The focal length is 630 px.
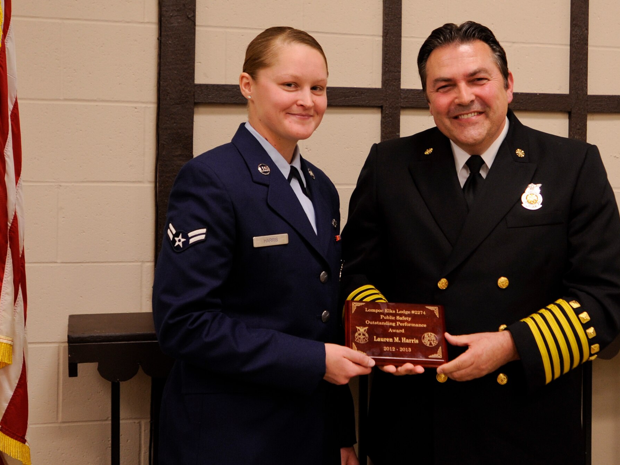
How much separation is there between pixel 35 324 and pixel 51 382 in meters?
0.22

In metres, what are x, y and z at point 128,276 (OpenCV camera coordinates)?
(-0.65, 0.16, 2.26)

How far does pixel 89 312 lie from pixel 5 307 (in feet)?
1.60

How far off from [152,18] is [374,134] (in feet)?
2.91

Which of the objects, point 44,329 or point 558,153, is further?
point 44,329

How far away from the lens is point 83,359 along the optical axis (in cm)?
194

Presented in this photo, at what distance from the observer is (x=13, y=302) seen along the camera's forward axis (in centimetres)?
179

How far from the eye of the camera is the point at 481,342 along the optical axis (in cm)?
145

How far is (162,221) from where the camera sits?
225cm

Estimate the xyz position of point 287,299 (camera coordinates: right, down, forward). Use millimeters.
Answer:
(-51, 153, 1437)

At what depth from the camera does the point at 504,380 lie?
59.7 inches

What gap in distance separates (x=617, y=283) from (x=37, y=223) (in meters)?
1.82

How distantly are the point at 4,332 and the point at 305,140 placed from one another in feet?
3.86

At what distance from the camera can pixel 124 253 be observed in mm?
2249

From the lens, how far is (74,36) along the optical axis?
216cm

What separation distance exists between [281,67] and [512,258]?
0.72m

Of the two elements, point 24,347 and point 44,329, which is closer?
point 24,347

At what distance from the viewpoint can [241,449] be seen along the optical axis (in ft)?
4.61

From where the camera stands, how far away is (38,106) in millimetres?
2163

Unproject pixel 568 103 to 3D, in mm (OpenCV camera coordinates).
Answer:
(1019, -511, 2461)
